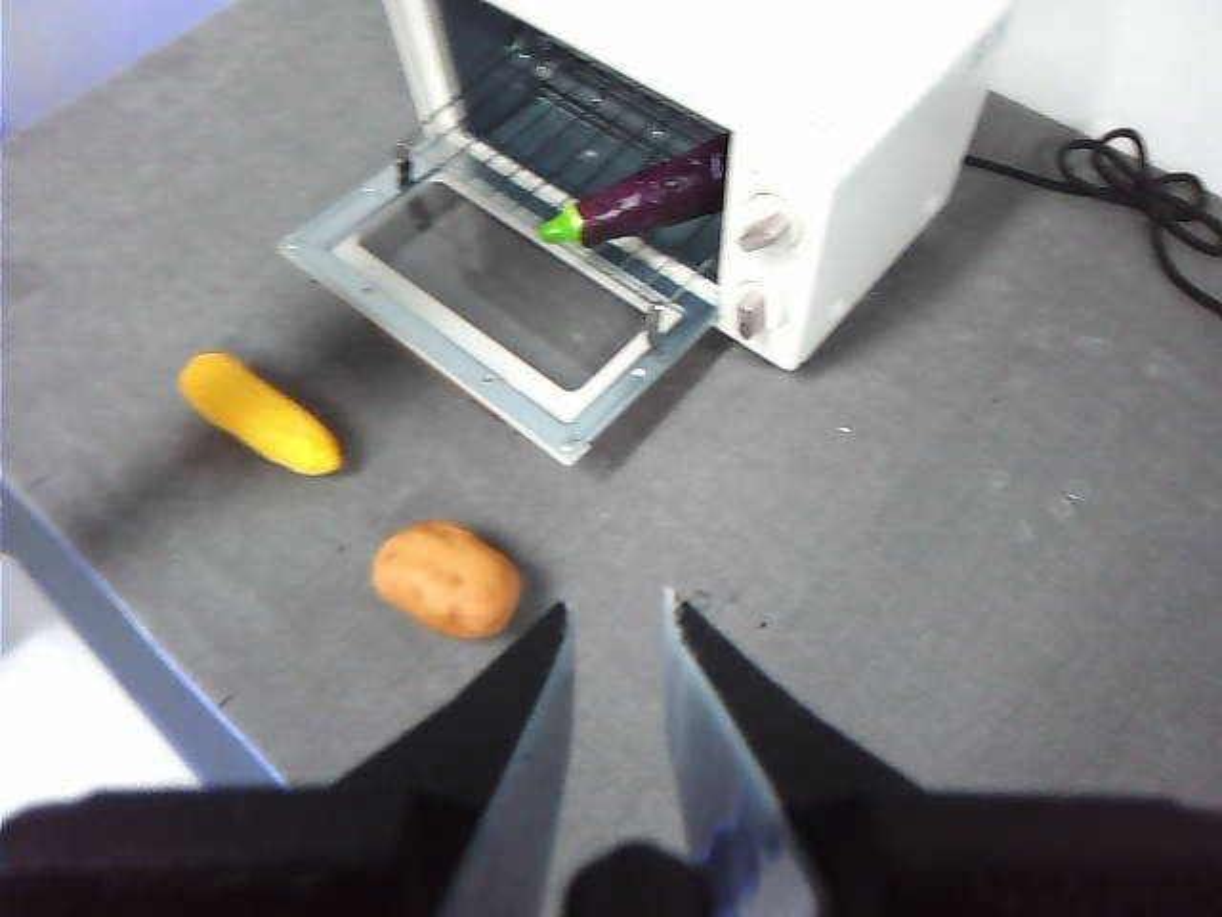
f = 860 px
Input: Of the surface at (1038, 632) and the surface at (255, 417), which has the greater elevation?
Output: the surface at (255, 417)
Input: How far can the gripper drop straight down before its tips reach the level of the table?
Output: 393 millimetres
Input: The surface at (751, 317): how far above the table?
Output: 76 millimetres
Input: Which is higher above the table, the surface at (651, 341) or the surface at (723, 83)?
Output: the surface at (723, 83)
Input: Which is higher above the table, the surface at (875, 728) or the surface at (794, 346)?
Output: the surface at (794, 346)
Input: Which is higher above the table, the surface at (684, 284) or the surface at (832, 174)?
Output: the surface at (832, 174)
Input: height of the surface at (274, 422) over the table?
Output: 35 millimetres
